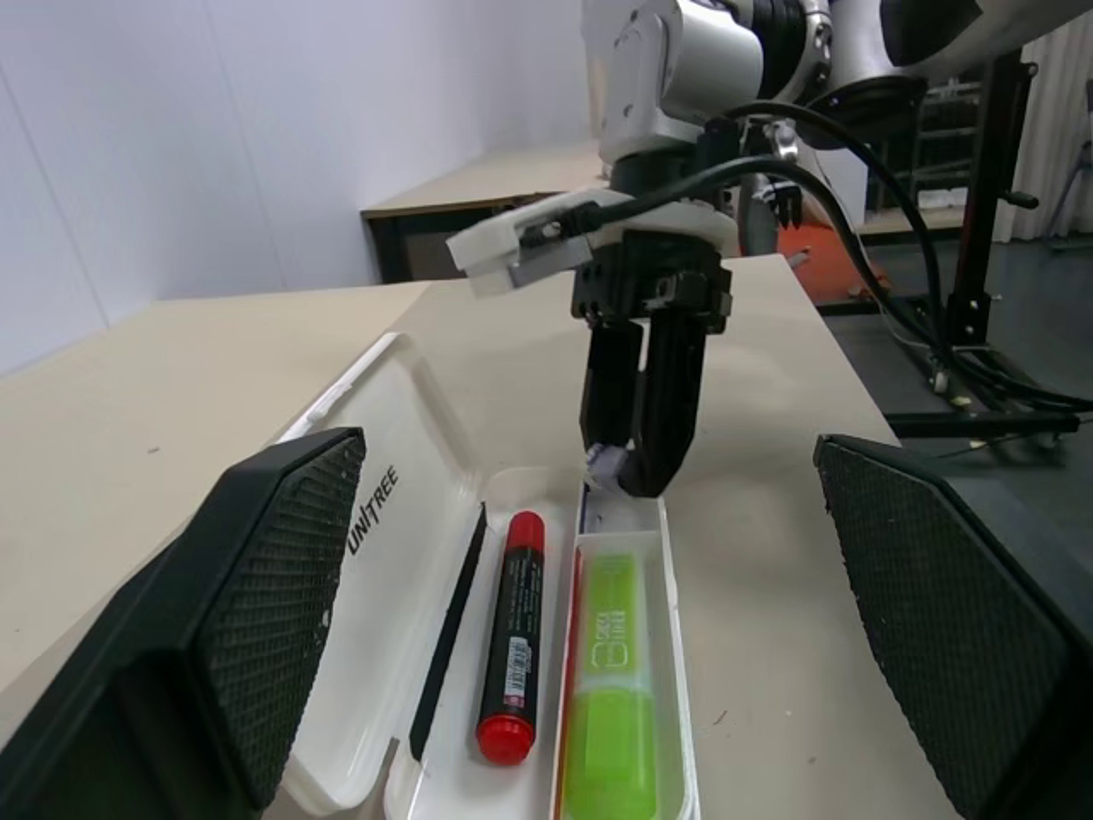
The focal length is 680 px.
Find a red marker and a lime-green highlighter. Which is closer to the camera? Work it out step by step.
Red marker: pixel (509, 692), depth ≈ 20.8 cm
Lime-green highlighter: pixel (608, 781), depth ≈ 17.9 cm
Comparison: 17.9 < 20.8
Closer to the camera: lime-green highlighter
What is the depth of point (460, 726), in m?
0.217
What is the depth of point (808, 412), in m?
0.391
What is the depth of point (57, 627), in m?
0.302
